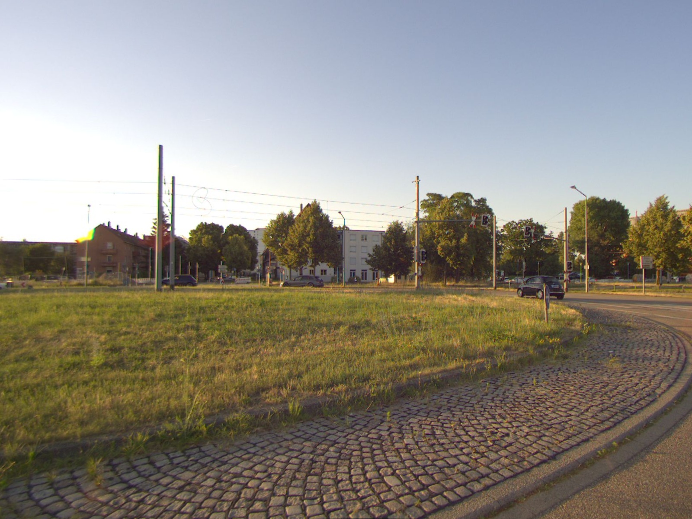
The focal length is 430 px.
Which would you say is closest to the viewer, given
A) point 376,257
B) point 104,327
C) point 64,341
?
point 64,341

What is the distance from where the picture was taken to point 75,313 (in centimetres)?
999

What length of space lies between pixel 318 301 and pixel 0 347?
28.1ft

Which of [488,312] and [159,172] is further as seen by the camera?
[159,172]

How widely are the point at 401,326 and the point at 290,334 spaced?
7.87 feet

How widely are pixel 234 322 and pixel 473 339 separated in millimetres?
5030

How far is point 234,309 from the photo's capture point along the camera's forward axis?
39.7ft

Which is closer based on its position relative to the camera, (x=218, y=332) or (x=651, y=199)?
(x=218, y=332)

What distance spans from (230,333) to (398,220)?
62.8 metres

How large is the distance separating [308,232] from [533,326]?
53.8 metres

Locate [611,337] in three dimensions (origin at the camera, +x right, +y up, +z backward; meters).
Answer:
(5.60, -1.57, -8.72)

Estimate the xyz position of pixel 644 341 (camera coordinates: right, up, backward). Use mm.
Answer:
(5925, -1568, -8167)

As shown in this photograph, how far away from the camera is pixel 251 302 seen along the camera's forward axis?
14.2m

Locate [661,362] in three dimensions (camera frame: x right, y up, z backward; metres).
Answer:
(5.03, -1.57, -6.54)

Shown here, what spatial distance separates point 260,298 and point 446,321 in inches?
303

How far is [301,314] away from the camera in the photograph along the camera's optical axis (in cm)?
1084

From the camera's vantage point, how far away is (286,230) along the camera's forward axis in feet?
208

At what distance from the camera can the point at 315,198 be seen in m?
64.4

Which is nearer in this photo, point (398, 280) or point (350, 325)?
point (350, 325)

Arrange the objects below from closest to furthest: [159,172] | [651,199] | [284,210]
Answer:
[159,172] < [651,199] < [284,210]

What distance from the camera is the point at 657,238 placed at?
43399 millimetres

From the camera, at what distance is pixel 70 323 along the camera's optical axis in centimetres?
859

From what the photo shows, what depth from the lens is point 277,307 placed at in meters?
13.0
